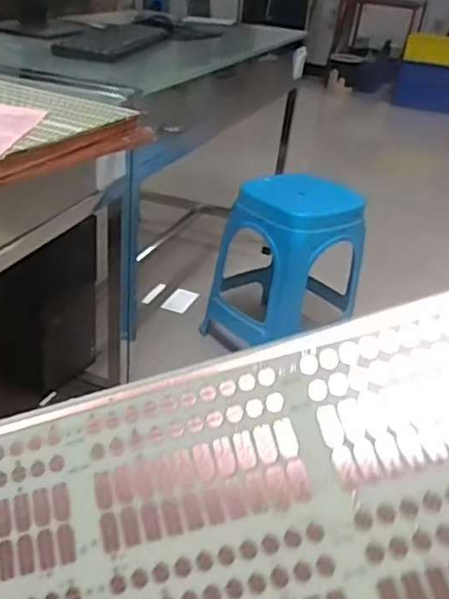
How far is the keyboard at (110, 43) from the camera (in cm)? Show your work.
Opposite edges: (51, 53), (169, 35)
Physical span ≈ 25.3 cm
Span in pixels = √((169 − 51)² + (53 − 35)²) = 119 px
Focal length ≈ 600 px
Depth = focal length × physical span ÷ span in pixels = 600 × 25.3 ÷ 119 = 127.6 cm
